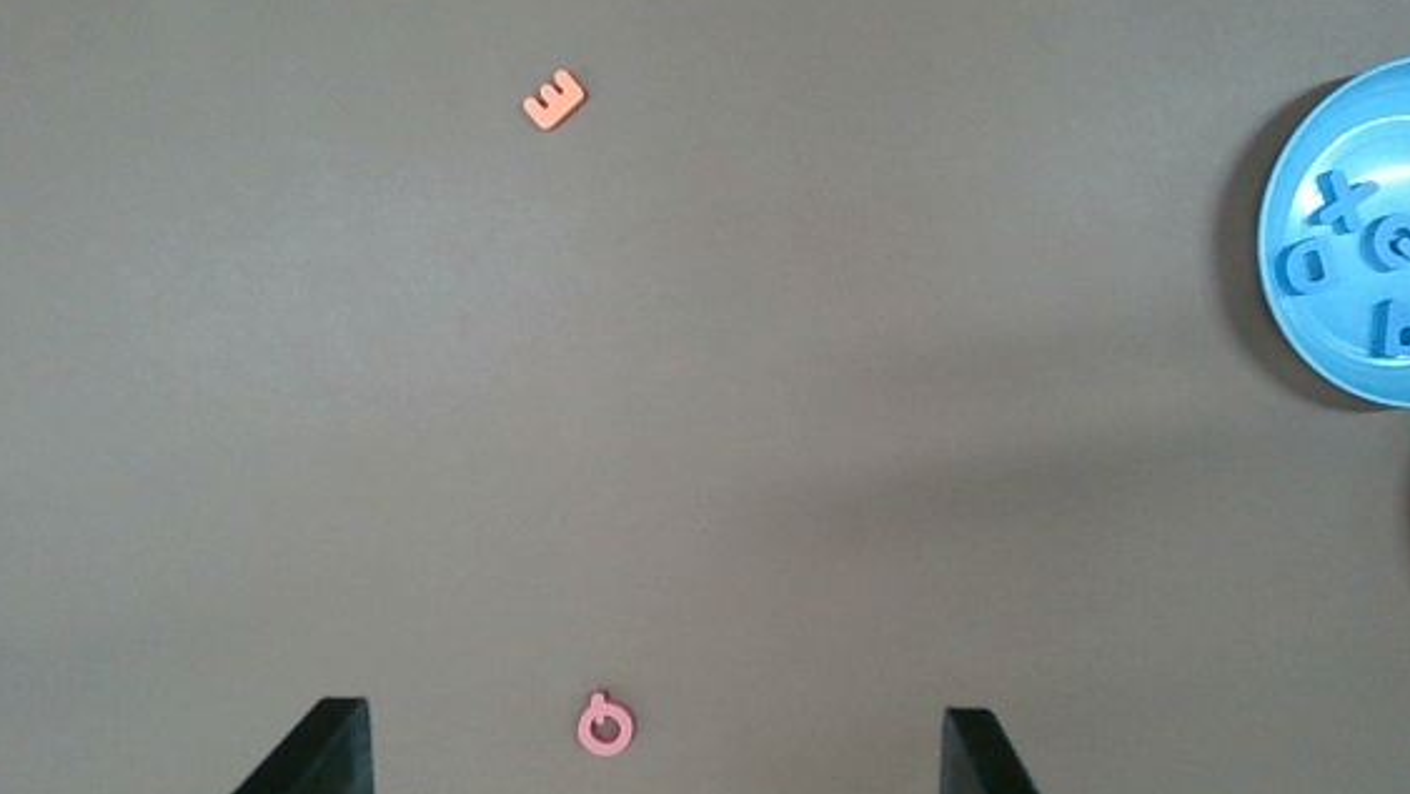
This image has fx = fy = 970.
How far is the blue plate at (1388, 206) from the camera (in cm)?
54.9
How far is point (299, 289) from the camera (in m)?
0.563
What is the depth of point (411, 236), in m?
0.561
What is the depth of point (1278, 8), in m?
0.556
